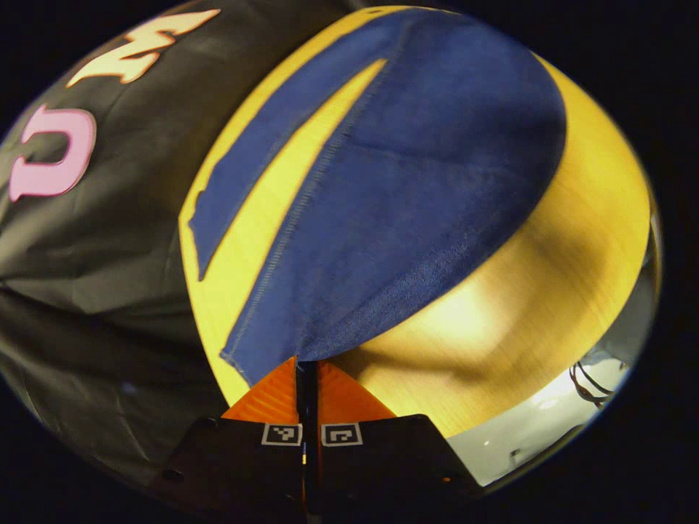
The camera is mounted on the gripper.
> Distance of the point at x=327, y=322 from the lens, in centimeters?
16.4 cm.
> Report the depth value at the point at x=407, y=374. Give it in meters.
0.133 m.
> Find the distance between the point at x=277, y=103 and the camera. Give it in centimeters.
28.8 cm.
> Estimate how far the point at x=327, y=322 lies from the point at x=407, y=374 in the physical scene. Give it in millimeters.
72 mm.
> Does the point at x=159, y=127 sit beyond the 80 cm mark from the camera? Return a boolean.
False
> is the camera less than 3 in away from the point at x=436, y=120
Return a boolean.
False
